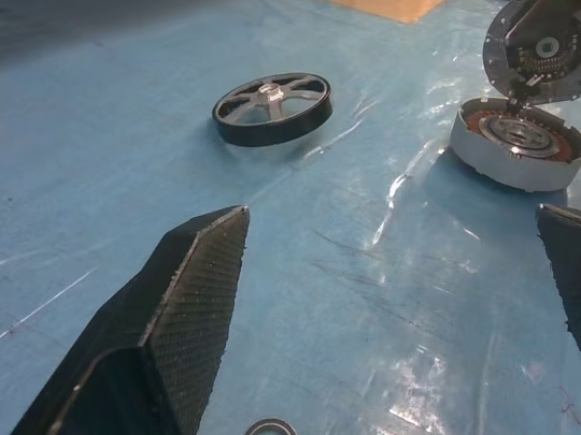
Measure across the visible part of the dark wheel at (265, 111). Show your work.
True span ≈ 7.9 cm
Opposite edges: (217, 126), (329, 93)
Apparent span = √((329 − 217)² + (126 − 93)²) = 117 px
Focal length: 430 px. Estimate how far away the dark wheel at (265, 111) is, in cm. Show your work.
Distance = focal length × true span ÷ apparent span = 430 × 7.9 ÷ 117 = 29.0 cm
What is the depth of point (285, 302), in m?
0.197
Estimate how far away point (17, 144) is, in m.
0.266
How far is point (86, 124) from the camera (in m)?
0.293
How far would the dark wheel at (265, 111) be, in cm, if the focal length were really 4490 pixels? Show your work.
Distance = focal length × true span ÷ apparent span = 4490 × 7.9 ÷ 117 = 303.2 cm
